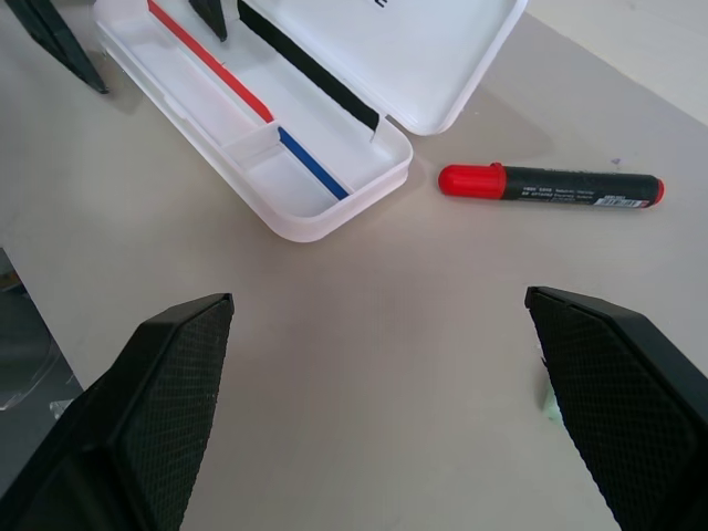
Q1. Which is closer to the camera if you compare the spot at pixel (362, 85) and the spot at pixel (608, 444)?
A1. the spot at pixel (608, 444)

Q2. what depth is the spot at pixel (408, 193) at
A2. about 22.5 cm

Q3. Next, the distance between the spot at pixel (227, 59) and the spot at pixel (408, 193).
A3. about 13.7 cm

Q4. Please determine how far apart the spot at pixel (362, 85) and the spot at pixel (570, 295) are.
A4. about 17.4 cm

